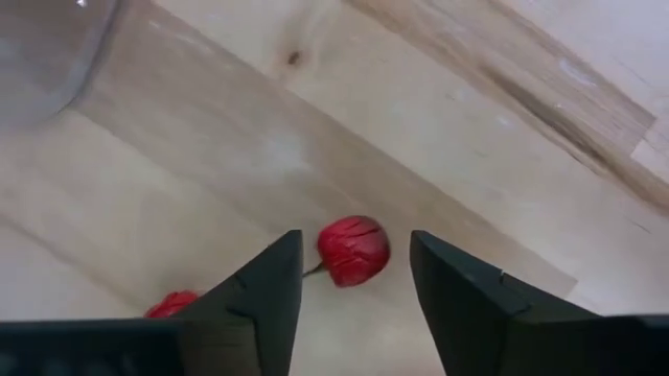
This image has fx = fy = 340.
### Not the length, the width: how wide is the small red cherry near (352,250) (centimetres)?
2.4 cm

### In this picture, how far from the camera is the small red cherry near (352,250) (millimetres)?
112 mm

